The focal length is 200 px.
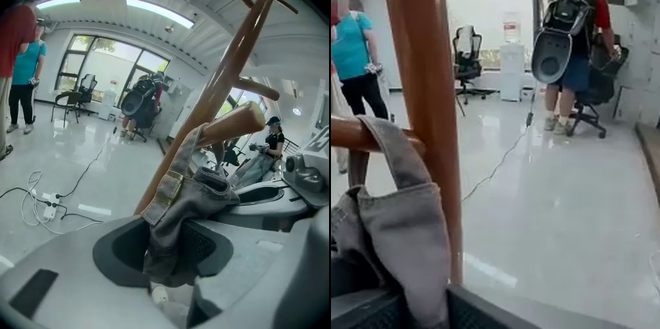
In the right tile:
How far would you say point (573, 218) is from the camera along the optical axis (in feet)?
4.07

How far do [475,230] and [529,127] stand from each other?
157.1 centimetres

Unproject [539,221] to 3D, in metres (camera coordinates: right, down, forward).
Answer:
(0.273, 0.337, 1.212)

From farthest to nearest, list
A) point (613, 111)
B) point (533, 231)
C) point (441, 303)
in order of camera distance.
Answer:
point (613, 111), point (533, 231), point (441, 303)

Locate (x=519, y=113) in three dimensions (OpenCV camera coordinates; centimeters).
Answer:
(33.7, -70.3, 280.6)

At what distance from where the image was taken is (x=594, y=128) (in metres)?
2.40

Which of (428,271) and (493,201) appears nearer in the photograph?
(428,271)

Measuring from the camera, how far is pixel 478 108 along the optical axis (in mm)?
2980

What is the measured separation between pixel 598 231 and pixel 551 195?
1.300 ft

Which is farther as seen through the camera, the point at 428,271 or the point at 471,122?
the point at 471,122

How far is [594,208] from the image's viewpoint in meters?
1.32

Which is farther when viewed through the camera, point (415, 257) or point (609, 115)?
point (609, 115)

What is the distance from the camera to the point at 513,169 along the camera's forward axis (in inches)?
65.37

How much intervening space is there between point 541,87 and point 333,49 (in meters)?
2.86

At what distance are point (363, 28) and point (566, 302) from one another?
2620 millimetres

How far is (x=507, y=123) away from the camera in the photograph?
8.180ft

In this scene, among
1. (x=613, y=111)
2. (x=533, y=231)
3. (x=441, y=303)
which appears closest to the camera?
(x=441, y=303)

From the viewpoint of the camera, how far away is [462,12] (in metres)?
3.15

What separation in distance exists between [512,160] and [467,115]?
127.7 centimetres

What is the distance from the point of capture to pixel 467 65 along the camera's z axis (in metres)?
3.22

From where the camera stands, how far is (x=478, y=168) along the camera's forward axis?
167.0 cm

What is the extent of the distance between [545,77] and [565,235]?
56.12 inches

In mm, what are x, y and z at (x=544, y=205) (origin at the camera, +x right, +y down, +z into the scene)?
(326, 262, 1328)
